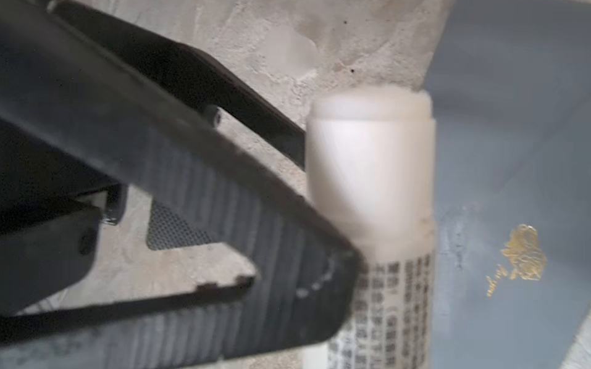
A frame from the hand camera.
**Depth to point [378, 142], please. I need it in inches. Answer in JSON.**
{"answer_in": 2.4}

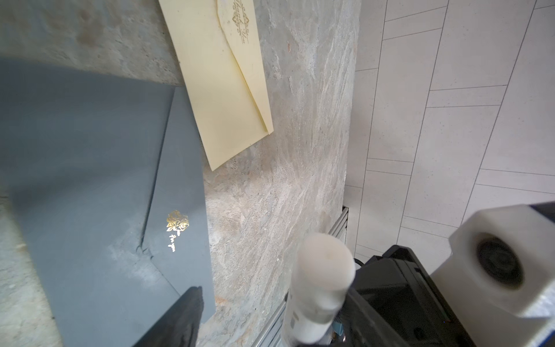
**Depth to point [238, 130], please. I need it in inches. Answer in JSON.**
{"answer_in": 8.2}

